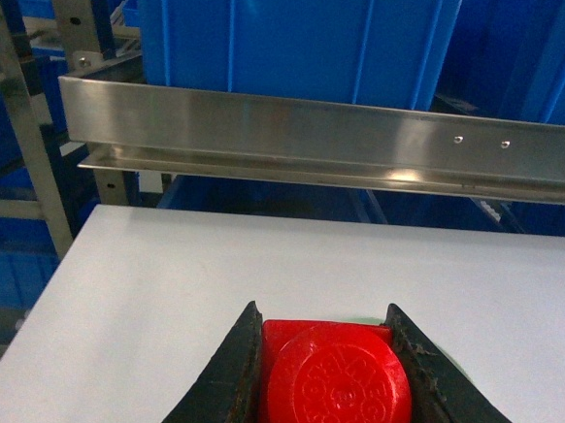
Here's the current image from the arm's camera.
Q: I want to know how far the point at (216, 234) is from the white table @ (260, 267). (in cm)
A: roughly 8.1 centimetres
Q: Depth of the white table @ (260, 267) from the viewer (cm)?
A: The depth is 45.8 centimetres.
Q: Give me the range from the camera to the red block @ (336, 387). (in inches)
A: It's 2.7 inches away.
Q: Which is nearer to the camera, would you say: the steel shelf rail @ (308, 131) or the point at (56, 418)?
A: The point at (56, 418) is closer to the camera.
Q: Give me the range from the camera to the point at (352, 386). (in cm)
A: 7.0 centimetres or so.
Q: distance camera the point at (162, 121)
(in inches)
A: 16.0 inches, roughly.
